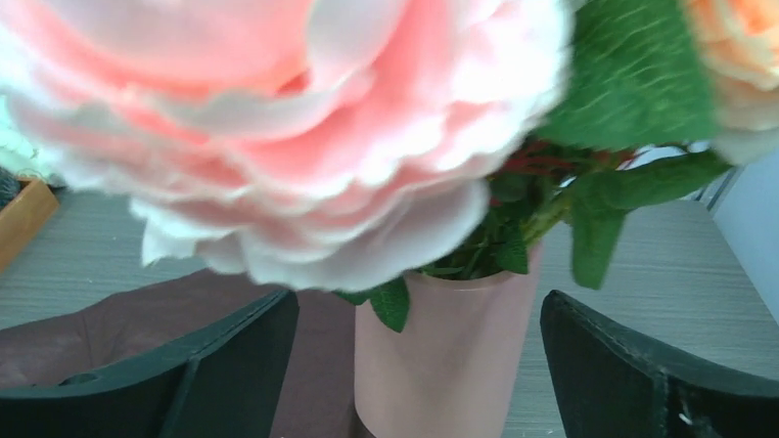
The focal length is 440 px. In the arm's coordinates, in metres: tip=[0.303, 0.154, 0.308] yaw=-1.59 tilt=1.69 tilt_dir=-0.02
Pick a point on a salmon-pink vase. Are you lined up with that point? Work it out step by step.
Salmon-pink vase: pixel (433, 370)
Where the gripper would land if it went straight down: below the image
Error right in the image ≈ 0.010 m
Error up in the image ≈ 0.018 m
Image right, in the arm's axes = (cos(yaw), sin(yaw)) = (cos(-1.59), sin(-1.59)) = (-0.019, -1.000)
Image up, in the arm's axes = (-sin(yaw), cos(yaw)) = (1.000, -0.019)
Move = error right × image right + error up × image up = 0.010 × (-0.019, -1.000) + 0.018 × (1.000, -0.019) = (0.018, -0.010) m
Goal = tip + move = (0.303, 0.154) + (0.018, -0.010) = (0.321, 0.144) m
Length of the move = √(0.018² + (-0.010)²) = 0.021 m
Lined up (within 0.02 m)? 0.021 ≥ 0.02, so no
